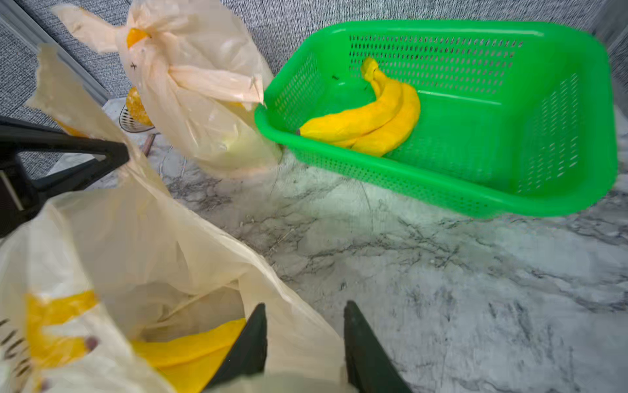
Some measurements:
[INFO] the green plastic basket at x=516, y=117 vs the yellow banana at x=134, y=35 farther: The green plastic basket.
